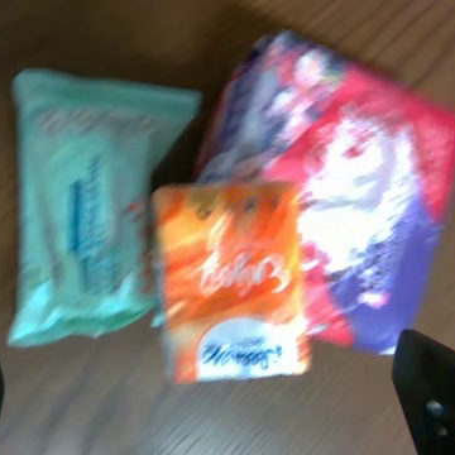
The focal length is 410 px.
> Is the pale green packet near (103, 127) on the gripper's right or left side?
Left.
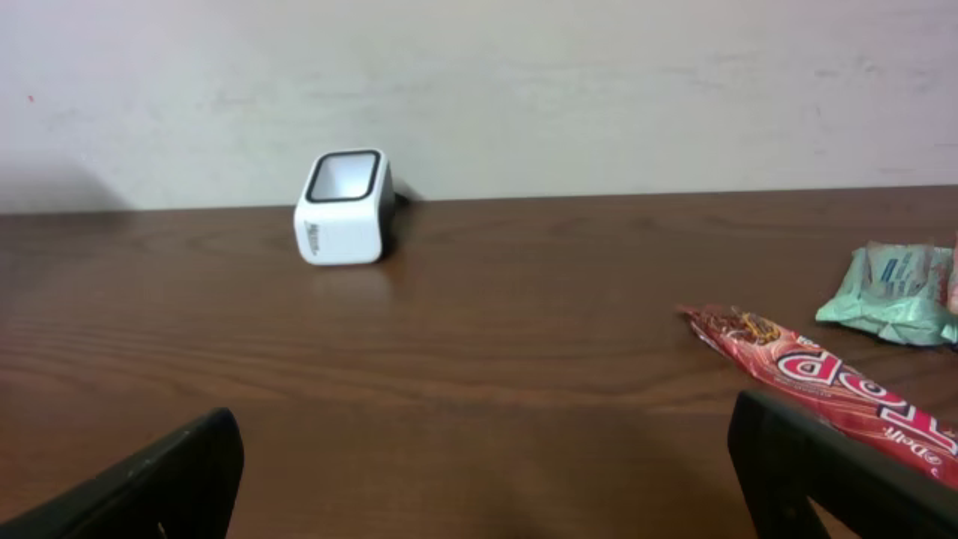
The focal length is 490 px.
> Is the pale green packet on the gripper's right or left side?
Right.
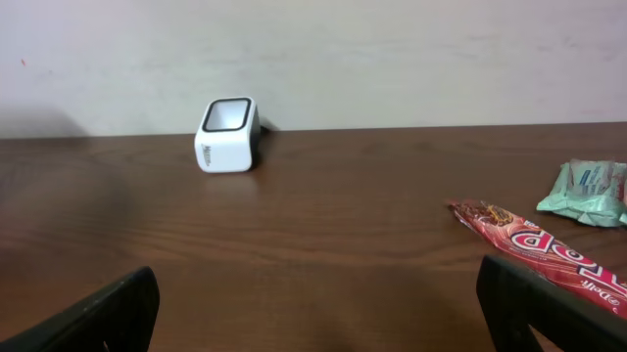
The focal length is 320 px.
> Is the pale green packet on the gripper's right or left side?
Right.
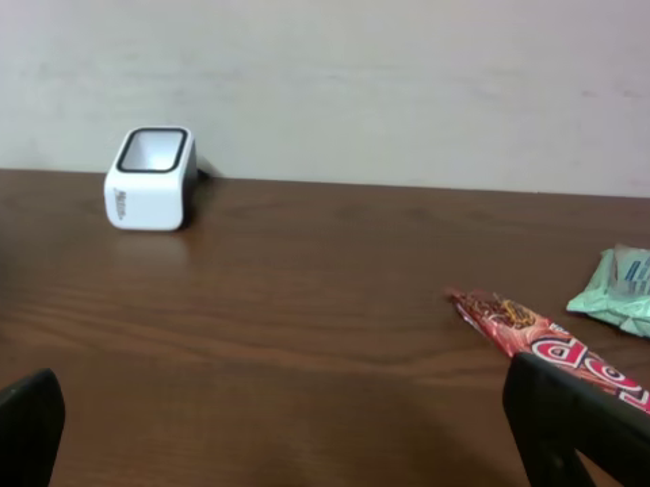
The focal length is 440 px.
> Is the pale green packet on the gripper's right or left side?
Right.
